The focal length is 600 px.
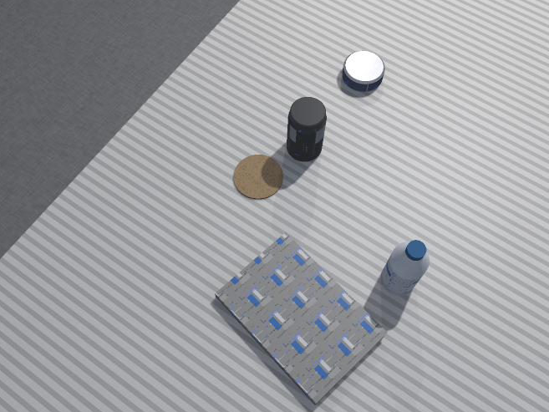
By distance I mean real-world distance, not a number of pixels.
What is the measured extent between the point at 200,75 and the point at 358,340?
63.6cm

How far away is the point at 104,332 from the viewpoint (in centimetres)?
102.1

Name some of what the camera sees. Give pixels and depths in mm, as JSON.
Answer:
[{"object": "can", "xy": [363, 71], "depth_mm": 1221}, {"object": "bottle", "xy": [404, 267], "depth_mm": 957}, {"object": "jar", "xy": [306, 129], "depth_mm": 1063}, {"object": "book", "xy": [301, 317], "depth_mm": 1015}]

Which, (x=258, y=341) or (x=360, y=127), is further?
(x=360, y=127)

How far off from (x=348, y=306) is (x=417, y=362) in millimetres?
146

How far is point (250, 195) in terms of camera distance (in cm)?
113.2

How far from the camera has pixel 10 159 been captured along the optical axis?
6.469 feet

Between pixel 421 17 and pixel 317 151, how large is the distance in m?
0.438

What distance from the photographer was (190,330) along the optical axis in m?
1.025

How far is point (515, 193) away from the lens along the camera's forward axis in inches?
45.08

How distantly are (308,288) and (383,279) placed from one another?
0.132m

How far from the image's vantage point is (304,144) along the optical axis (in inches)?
43.56

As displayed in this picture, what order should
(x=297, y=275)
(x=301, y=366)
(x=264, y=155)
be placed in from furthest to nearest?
(x=264, y=155), (x=297, y=275), (x=301, y=366)

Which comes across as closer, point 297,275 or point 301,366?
point 301,366

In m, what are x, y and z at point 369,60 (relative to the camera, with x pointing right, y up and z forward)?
(0.196, 0.299, 1.233)

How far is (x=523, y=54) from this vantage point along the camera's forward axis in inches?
50.67

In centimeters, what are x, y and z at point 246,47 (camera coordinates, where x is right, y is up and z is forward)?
(-6.0, 34.4, 129.0)

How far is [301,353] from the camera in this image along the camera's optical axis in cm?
98.9
